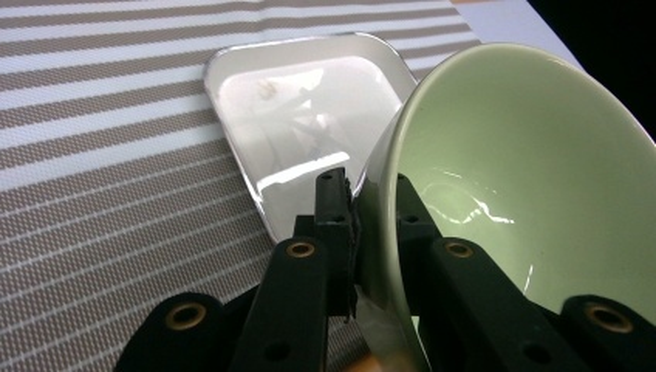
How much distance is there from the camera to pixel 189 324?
5.6cm

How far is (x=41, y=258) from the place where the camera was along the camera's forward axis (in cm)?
15.0

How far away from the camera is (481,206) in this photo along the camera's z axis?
0.158 meters

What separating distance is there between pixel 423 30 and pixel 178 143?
0.247 metres

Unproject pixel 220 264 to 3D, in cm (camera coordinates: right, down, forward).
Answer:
(-5.6, 4.0, 17.4)

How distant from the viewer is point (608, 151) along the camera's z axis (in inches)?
4.39

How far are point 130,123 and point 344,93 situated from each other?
0.142 metres

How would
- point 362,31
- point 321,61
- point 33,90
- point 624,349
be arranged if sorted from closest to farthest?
point 624,349 → point 33,90 → point 321,61 → point 362,31

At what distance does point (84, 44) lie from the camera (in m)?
0.200

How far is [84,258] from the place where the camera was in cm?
15.6

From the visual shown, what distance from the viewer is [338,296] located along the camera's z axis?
7.1 centimetres

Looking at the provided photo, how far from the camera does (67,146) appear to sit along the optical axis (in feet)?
0.570

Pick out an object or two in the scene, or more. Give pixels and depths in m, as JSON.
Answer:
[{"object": "dish", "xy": [302, 117], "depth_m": 0.229}]

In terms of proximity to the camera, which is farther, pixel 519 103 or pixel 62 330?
pixel 62 330

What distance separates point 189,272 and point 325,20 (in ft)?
0.722

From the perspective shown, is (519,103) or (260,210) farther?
(260,210)

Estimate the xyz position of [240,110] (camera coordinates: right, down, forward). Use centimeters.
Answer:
(-5.6, -4.8, 21.5)

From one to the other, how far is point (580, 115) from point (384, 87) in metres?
0.171
